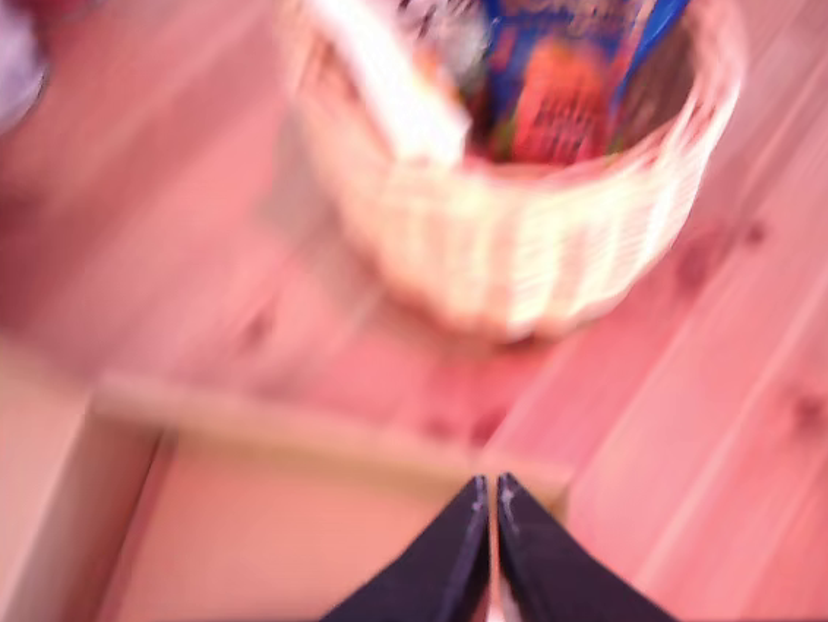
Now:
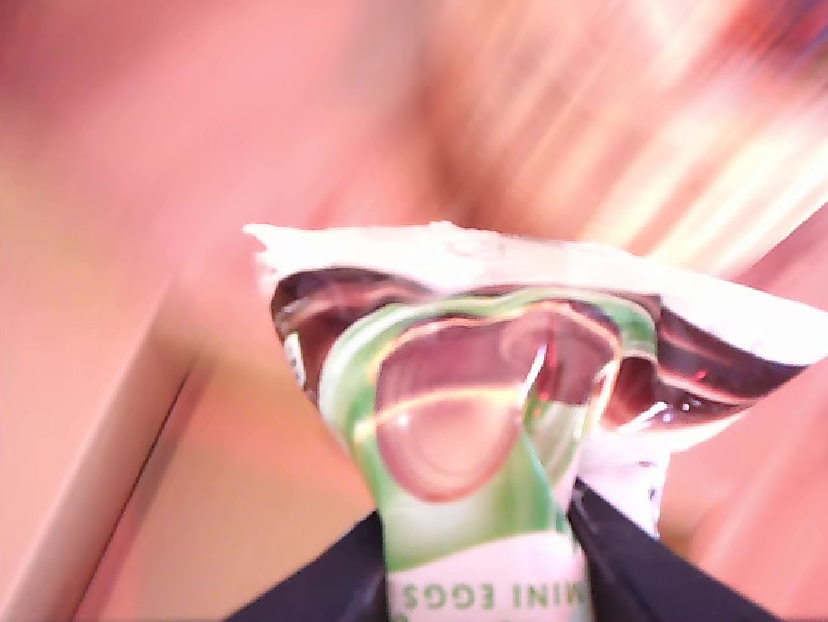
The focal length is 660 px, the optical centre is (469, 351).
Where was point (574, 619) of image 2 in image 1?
moved
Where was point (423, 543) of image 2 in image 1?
moved
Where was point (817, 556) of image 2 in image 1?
[807, 538]
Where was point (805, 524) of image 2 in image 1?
[791, 506]
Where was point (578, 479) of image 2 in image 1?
moved
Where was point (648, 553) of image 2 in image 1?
on the gripper
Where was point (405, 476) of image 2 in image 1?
moved
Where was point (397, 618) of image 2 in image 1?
moved
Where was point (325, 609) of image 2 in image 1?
on the gripper
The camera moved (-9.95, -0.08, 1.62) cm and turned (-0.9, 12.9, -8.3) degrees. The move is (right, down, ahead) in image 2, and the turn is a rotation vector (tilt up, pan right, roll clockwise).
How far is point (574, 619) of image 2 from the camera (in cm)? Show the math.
In image 1: it moved, so can't triangulate
Depth by eye ≈ 9.2 cm
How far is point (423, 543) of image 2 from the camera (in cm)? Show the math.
In image 1: it moved, so can't triangulate
Depth by eye ≈ 9.1 cm
